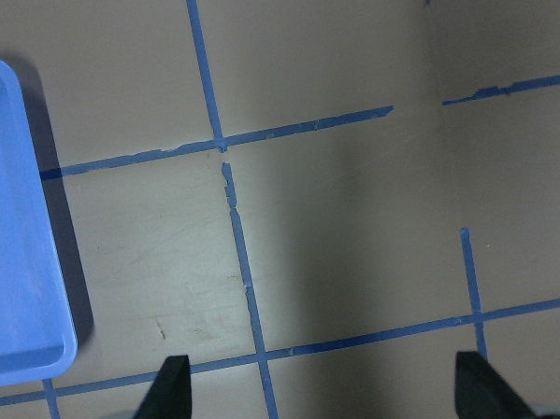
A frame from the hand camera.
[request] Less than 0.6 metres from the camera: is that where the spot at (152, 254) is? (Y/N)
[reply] Y
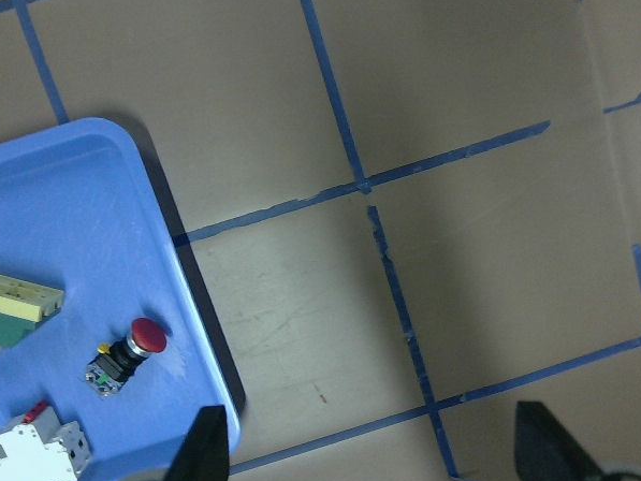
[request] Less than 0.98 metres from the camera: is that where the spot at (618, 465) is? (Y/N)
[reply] Y
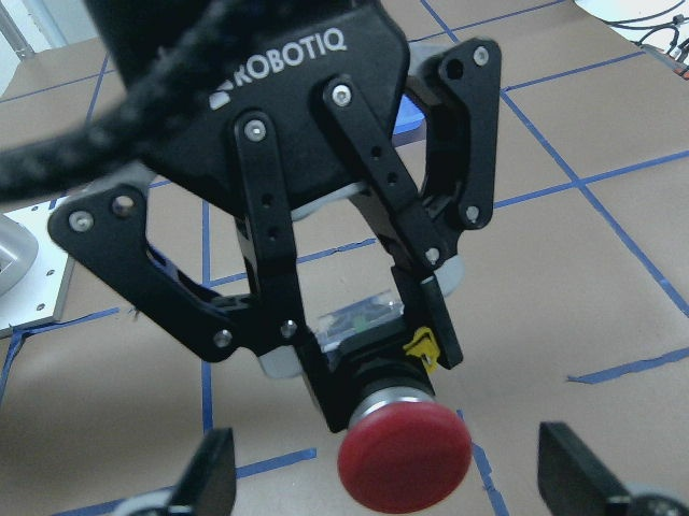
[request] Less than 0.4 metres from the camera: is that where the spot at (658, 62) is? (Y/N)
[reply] N
